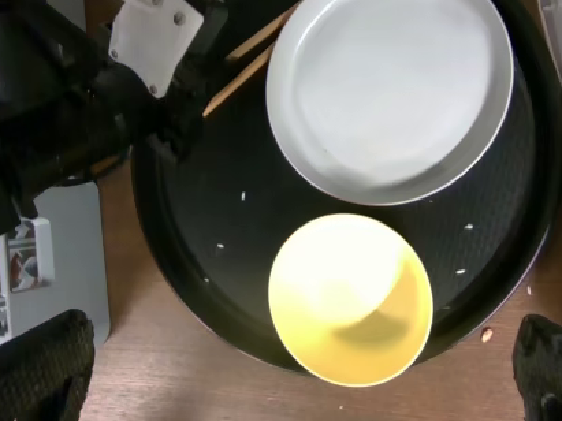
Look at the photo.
Q: need to line the fingers up with the plate at (389,84), which way, left or right?
A: right
Q: How far ahead of the fingertips, along the approach axis, is the plate at (389,84) in inches? Roughly is fine.
A: 11
